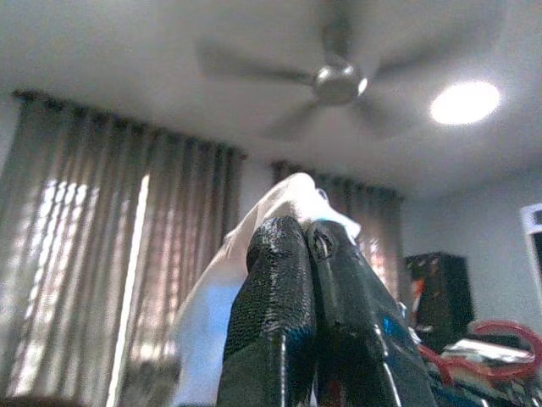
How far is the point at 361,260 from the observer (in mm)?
72

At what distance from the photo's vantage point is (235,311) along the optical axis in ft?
0.21

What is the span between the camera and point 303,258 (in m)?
0.07

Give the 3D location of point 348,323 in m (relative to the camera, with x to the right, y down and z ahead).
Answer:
(0.012, 0.020, 0.059)

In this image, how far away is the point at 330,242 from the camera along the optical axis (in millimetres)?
77

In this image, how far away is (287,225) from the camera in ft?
0.27

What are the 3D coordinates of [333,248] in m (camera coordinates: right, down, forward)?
(0.012, 0.010, 0.075)

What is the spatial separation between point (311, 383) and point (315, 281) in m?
0.02

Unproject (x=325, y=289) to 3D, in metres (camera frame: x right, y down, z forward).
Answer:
(0.009, 0.016, 0.066)

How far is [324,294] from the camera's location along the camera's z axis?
65 millimetres

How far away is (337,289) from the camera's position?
6.5 cm

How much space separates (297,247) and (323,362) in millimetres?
23

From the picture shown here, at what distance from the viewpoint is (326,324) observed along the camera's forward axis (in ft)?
0.20

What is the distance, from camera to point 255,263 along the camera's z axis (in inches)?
2.76
